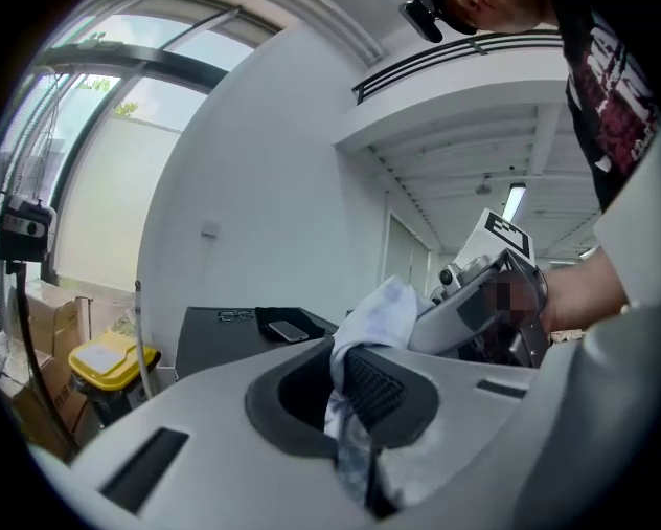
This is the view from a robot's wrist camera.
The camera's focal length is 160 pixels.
Operator: What's the depth of the spot at 203,358 in this frame? Use inches. Reply in plain English.
Robot: Measured from the camera, the spot at 203,358 is 10.9 in away.
Operator: How far does the spot at 345,295 sit from the spot at 269,348? Use inches. Reply in plain English.
Robot: The spot at 269,348 and the spot at 345,295 are 50.1 in apart.
Operator: Please determine how far apart the spot at 301,186 and the spot at 203,358 are. Use inches. Reply in plain English.
Robot: The real-world distance between the spot at 301,186 and the spot at 203,358 is approximately 48.2 in.
Operator: How far is the spot at 223,227 from me, looking through this camera? Use inches. Reply in plain English.
Robot: The camera is separated from the spot at 223,227 by 32.4 in.
